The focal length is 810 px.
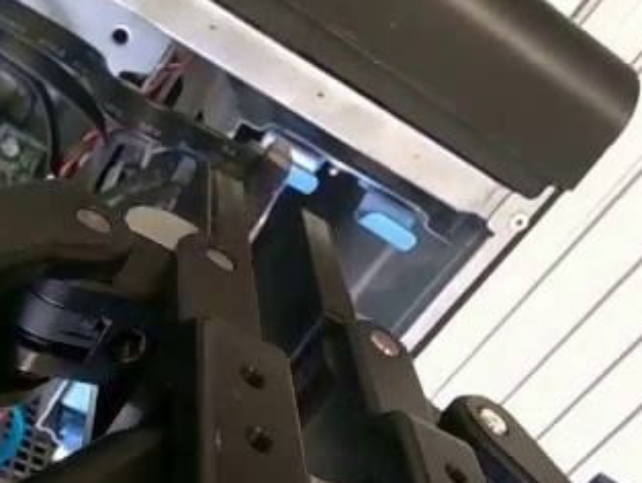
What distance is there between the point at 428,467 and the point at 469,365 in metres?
0.361

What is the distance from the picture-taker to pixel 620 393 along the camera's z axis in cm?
48.5

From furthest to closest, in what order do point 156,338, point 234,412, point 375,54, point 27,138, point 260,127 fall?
point 27,138, point 260,127, point 375,54, point 156,338, point 234,412

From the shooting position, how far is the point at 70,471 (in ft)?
0.252

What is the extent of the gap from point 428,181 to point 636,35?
0.217 metres

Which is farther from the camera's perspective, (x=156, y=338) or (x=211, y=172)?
(x=211, y=172)

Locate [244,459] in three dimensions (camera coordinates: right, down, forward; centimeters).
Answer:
(-0.8, 2.2, 8.0)

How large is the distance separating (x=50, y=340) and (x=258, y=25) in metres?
0.086

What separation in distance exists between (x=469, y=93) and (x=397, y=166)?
0.074 feet

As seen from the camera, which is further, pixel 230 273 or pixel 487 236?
pixel 487 236

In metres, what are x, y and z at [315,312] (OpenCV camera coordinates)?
(-0.001, 0.012, 0.134)

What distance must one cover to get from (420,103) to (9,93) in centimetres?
19.8

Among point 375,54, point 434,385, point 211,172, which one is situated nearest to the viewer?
point 211,172

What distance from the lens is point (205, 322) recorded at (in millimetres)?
99

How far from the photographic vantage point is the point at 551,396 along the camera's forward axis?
1.548ft

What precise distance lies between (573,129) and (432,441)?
112mm

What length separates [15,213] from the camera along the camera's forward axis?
0.101 metres

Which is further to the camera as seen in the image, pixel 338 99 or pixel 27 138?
pixel 27 138

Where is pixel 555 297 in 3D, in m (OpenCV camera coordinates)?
(0.120, 0.029, 0.436)

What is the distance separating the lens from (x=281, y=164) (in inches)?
7.42

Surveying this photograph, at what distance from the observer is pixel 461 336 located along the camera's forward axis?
0.437 m

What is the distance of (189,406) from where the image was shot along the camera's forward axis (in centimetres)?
8.6

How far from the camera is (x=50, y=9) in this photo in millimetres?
224
